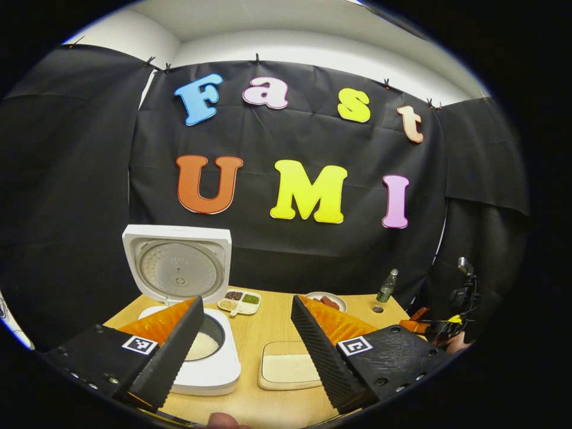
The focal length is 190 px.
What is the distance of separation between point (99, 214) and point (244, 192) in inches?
27.02

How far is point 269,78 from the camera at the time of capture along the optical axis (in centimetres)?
72.2

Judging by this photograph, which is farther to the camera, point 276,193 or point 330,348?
point 276,193

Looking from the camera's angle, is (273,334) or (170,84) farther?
(170,84)

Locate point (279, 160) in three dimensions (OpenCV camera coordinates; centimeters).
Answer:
(-2.2, -26.9, 80.8)

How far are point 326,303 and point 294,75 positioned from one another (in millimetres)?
1214

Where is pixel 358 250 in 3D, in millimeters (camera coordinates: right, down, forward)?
(360, 196, 871)

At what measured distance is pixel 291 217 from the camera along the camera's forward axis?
84.4 cm

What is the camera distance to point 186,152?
751mm

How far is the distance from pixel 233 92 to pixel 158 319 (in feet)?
3.306

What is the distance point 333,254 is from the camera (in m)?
0.871

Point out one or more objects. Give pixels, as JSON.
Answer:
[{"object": "rice tray", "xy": [289, 366]}, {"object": "white rice cooker", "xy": [199, 369]}]

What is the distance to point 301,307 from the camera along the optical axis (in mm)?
127

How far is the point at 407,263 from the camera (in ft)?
2.771

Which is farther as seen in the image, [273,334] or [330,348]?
[273,334]

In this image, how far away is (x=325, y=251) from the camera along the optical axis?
0.867 meters

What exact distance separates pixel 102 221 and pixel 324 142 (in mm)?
1095

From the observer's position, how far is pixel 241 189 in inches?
31.66
